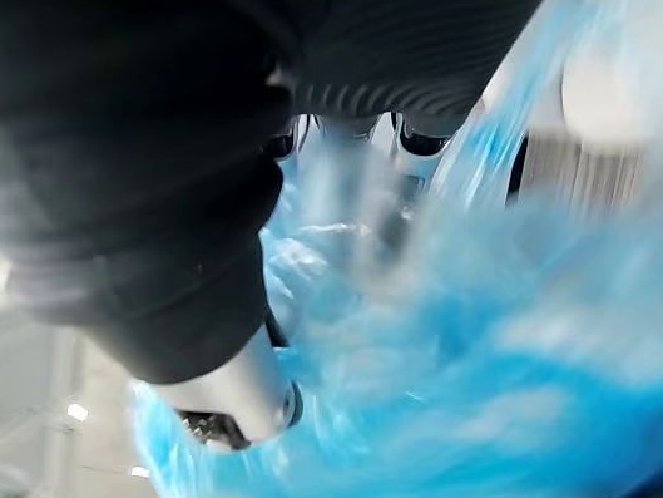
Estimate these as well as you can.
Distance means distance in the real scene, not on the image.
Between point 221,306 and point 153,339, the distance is 15 millimetres.
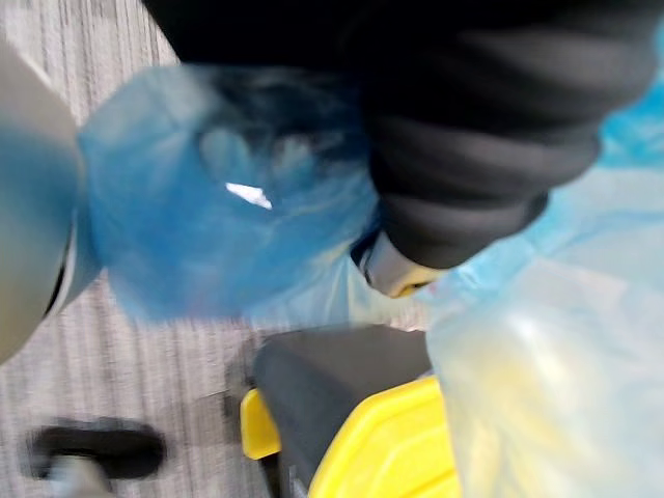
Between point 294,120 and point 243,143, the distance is 19 millimetres.
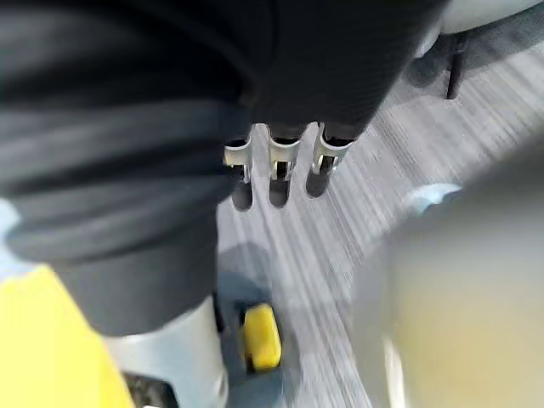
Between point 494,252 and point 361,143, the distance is 565 millimetres.
